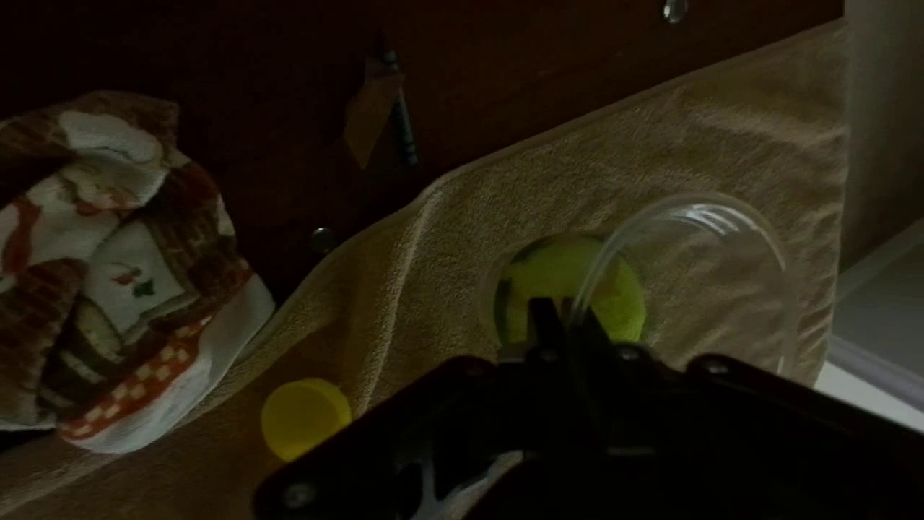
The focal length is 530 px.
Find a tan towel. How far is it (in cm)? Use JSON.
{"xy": [504, 196], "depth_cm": 41.1}
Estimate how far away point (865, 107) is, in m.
1.788
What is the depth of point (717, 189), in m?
0.507
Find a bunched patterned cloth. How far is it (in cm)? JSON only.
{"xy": [130, 275], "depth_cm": 26.5}
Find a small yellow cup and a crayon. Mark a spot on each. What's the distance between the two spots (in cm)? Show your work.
Small yellow cup: pixel (304, 419), depth ≈ 36.4 cm
Crayon: pixel (405, 116), depth ≈ 35.2 cm
Offset across the image ≈ 21.6 cm
Depth offset = 36.4 - 35.2 = 1.2 cm
Distance = √(offset across the image² + depth offset²) = √(21.6² + 1.2²) = 21.6 cm
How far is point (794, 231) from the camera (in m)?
0.576
